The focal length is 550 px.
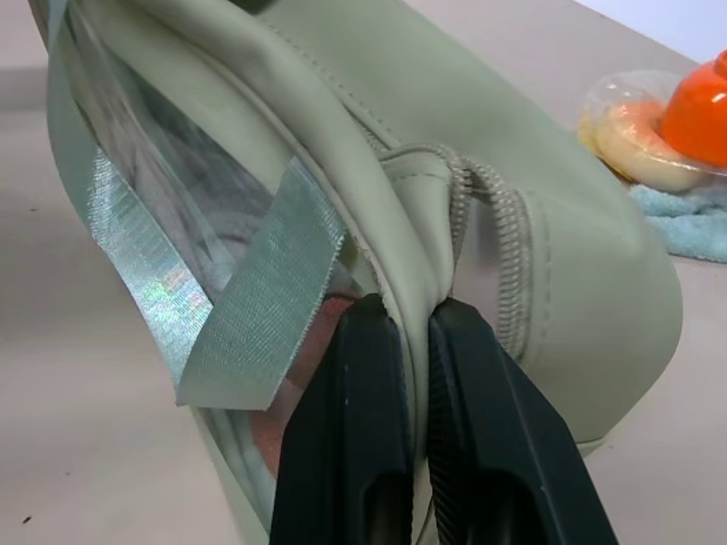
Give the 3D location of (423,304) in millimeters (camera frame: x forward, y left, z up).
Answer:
(83, -9, -5)

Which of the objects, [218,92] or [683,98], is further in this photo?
[683,98]

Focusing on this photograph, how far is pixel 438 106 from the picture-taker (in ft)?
0.405

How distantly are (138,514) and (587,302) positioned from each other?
17.0 centimetres

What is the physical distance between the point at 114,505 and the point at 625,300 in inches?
7.13

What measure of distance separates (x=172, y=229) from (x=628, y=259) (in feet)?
0.418

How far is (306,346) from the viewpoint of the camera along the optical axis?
0.374 ft

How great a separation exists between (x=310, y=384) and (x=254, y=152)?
5.7cm

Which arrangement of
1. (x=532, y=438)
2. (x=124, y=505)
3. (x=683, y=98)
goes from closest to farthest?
(x=532, y=438)
(x=124, y=505)
(x=683, y=98)

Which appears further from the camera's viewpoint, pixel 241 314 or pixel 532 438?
pixel 241 314

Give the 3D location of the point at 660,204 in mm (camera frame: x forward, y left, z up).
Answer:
(357, -195, 45)

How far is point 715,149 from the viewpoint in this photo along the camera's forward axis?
347 millimetres

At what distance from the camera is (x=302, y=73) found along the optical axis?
10.2 centimetres

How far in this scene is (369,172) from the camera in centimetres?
9.2

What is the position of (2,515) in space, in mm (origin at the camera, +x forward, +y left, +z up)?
(184, 124, -83)

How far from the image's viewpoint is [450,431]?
69 millimetres

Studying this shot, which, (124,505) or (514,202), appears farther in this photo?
(124,505)

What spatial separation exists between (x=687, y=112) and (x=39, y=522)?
0.411 meters

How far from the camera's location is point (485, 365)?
0.241 feet

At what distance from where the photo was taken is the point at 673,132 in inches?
14.23

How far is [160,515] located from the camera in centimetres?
19.3

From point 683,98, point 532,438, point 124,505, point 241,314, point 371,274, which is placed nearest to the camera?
point 532,438
